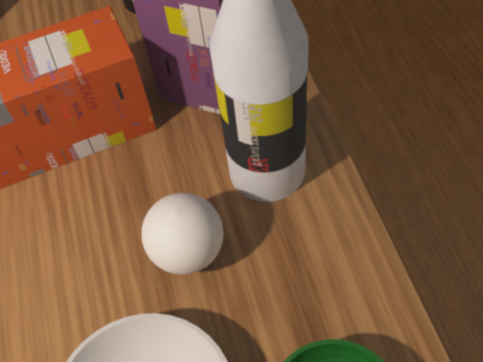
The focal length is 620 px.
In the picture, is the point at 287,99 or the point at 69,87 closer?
the point at 287,99

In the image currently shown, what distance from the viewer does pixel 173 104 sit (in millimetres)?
536

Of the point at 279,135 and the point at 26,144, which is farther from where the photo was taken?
the point at 26,144

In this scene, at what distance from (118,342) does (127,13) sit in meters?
0.33

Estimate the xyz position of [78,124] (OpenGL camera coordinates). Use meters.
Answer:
(-0.126, 0.043, -0.479)

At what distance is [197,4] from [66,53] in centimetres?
10.5

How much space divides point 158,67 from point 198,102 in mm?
44

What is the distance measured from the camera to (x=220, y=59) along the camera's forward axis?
1.197ft

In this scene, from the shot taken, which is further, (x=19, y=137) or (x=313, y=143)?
(x=313, y=143)

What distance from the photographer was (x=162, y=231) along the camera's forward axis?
1.335 feet

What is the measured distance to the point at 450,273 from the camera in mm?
1385

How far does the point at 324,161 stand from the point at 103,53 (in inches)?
7.43

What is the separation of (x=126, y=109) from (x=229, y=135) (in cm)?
10.6

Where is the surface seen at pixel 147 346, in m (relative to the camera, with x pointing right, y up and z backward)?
(-0.062, -0.110, -0.410)

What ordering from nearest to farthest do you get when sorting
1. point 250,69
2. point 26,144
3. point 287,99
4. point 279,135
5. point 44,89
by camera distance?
point 250,69 → point 287,99 → point 279,135 → point 44,89 → point 26,144

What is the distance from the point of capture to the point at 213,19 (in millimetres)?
435

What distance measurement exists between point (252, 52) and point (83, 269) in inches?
8.34

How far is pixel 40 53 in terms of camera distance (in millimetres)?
456

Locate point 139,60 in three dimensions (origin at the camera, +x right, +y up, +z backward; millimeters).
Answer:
(-93, 110, -568)

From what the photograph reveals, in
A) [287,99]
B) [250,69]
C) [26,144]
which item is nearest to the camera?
[250,69]

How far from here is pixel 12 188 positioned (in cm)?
49.9

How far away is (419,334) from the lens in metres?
0.41

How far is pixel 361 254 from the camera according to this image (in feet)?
1.46
